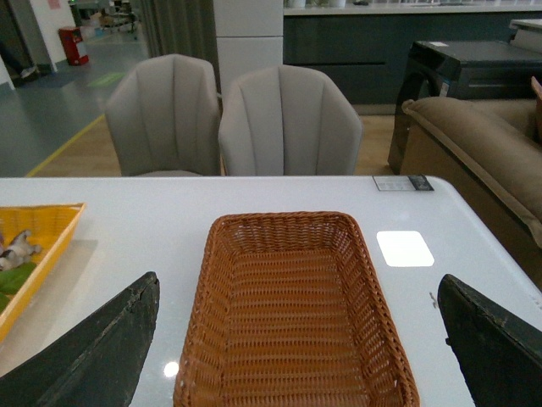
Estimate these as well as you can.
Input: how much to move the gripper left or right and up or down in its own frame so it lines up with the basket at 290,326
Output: 1.9 centimetres to the right, then 30.6 centimetres down
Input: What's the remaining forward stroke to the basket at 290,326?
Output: 24.4 centimetres
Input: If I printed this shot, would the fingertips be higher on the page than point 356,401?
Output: yes
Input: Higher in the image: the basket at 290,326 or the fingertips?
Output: the fingertips
